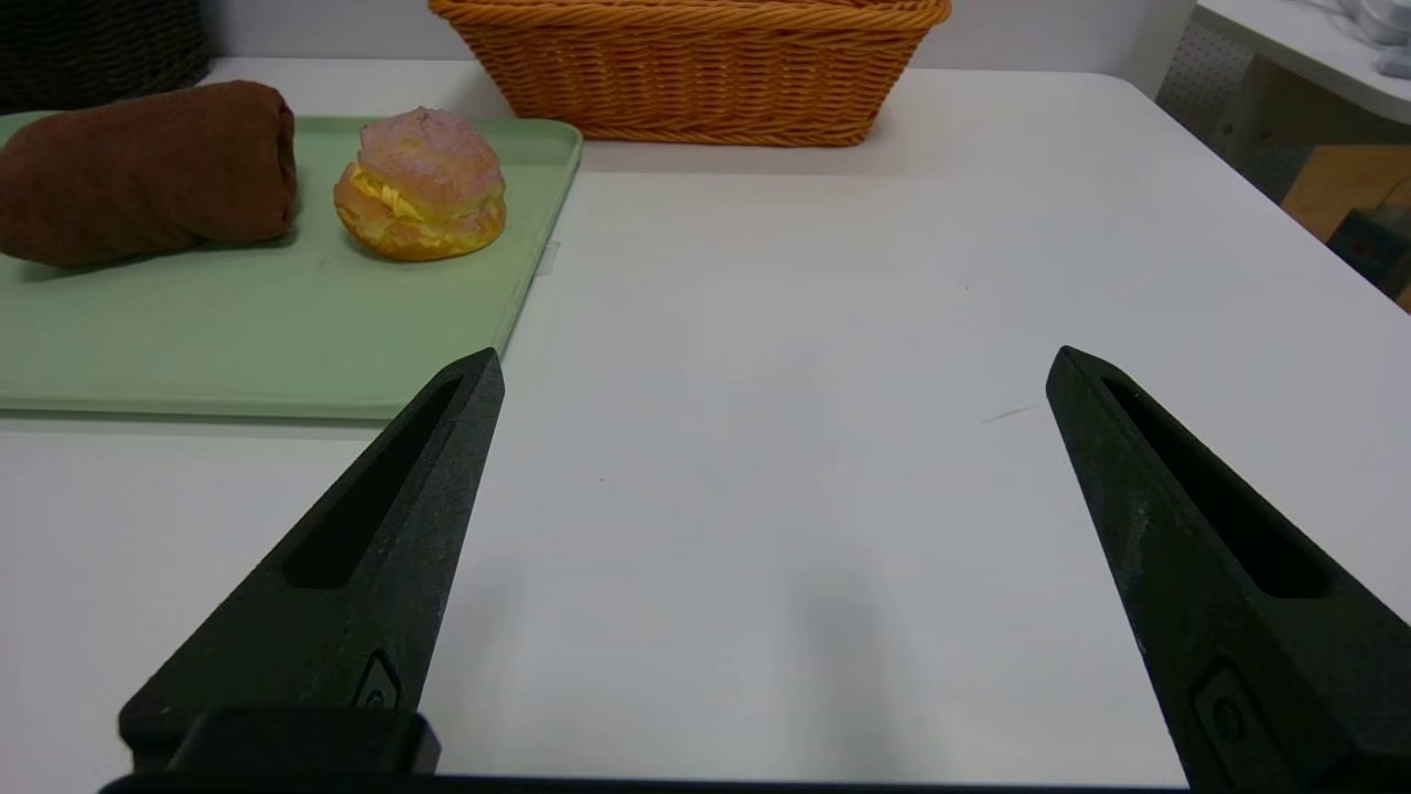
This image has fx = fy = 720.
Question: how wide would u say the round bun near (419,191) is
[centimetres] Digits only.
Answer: 7.6

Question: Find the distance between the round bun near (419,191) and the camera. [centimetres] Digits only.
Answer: 31.7

